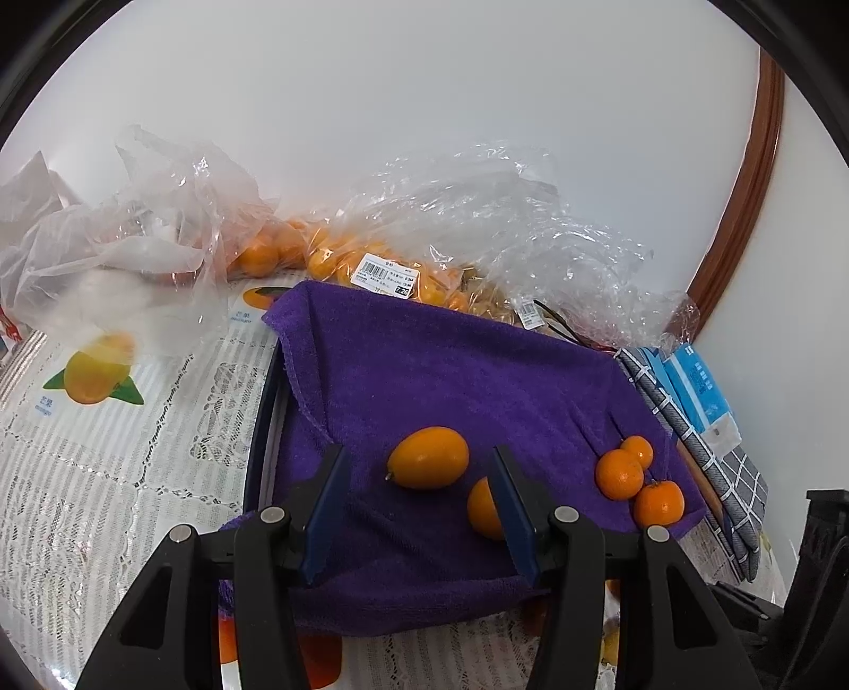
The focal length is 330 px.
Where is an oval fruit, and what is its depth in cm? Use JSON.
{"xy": [431, 458], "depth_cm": 15.3}
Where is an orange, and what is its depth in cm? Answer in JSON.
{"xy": [617, 470], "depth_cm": 19.4}
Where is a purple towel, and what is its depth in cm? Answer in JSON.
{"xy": [375, 367], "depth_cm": 22.7}
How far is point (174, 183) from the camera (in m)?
0.123
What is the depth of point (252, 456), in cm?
11.4
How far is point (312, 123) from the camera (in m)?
0.272
